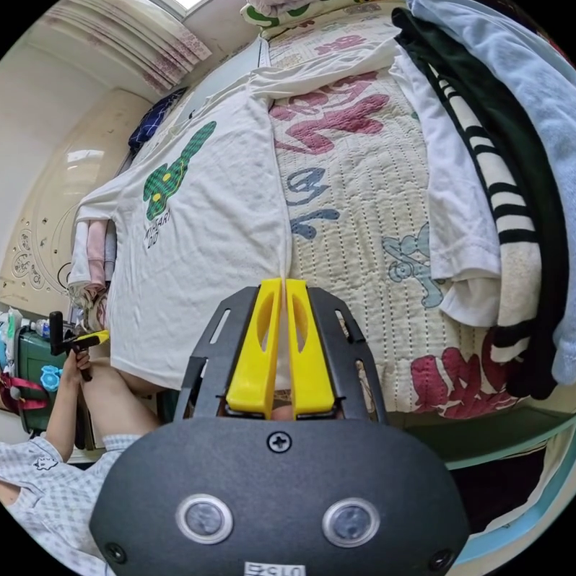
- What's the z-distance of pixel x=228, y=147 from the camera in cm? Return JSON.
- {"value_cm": 40.0}
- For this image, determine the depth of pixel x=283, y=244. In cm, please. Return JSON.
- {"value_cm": 27.7}
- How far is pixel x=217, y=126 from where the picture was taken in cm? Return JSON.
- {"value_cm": 47.9}
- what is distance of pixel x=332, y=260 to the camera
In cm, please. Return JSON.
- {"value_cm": 25.6}
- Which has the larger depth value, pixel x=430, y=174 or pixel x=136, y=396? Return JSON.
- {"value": "pixel x=136, y=396"}
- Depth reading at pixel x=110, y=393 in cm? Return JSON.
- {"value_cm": 49.1}
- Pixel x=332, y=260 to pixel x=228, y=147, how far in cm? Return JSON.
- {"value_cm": 38.5}
